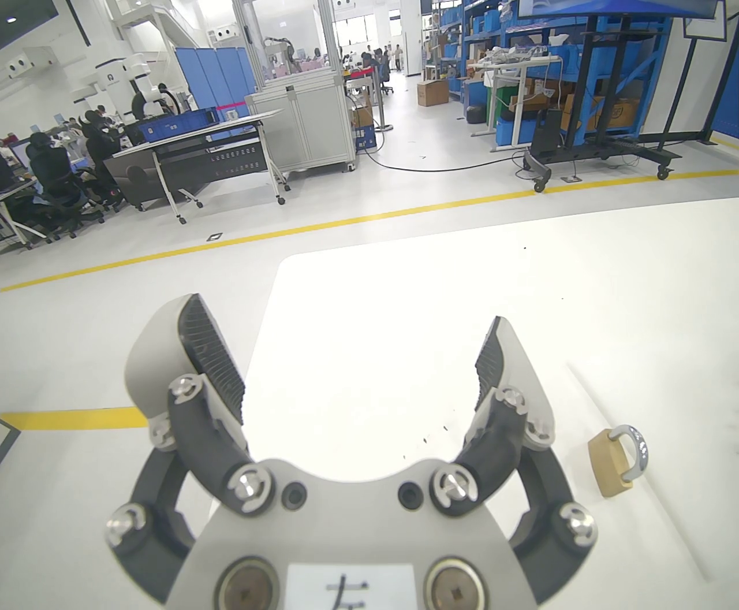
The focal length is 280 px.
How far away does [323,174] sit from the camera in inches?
114.50

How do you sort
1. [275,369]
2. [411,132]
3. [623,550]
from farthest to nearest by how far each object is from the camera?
[411,132]
[275,369]
[623,550]

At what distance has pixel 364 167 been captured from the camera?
9.480ft

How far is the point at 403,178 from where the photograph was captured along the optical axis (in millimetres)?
2540

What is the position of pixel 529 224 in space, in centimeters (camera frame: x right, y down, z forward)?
(29.6, -13.9, 47.0)

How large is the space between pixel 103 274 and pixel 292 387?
2567 millimetres

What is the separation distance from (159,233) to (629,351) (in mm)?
3017

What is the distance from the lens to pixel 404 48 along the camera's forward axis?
5701 mm

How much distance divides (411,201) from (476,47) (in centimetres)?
421.0

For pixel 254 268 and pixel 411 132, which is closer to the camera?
pixel 254 268

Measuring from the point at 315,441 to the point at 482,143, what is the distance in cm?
350.8

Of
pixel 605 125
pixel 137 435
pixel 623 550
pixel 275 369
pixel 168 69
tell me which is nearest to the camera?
pixel 623 550

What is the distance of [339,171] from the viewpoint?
2903 millimetres

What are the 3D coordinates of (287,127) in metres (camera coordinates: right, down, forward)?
(-0.695, -1.730, 2.645)

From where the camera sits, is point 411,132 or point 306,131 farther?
point 411,132

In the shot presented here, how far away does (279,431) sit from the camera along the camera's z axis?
29.1cm

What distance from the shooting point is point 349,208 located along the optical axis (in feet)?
7.267

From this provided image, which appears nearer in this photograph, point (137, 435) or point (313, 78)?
point (137, 435)

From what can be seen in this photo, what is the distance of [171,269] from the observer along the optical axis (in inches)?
74.72

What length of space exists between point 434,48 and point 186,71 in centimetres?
471.4

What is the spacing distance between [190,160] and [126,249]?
3.092 ft

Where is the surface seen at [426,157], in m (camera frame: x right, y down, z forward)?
(0.720, -1.560, 2.884)

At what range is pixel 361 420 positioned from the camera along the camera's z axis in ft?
0.935
